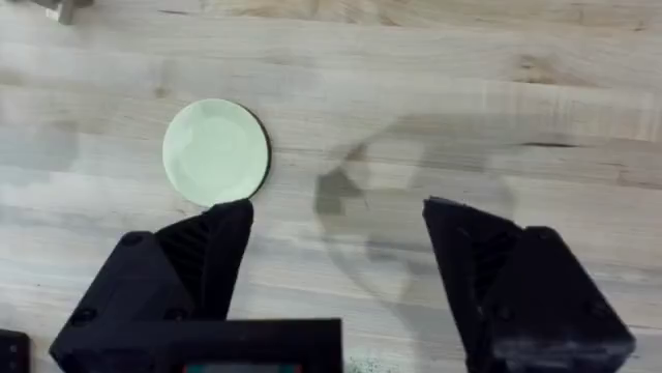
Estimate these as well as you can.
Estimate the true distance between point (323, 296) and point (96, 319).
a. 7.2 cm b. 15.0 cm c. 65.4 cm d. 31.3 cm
d. 31.3 cm

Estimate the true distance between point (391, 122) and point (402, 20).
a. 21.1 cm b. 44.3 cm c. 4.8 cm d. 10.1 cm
d. 10.1 cm

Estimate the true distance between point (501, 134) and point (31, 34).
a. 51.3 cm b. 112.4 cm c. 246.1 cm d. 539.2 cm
a. 51.3 cm

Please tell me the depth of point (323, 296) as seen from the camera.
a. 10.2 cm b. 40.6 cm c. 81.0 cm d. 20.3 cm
b. 40.6 cm

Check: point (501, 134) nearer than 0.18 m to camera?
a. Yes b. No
b. No

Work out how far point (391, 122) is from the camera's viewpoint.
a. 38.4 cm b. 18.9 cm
a. 38.4 cm

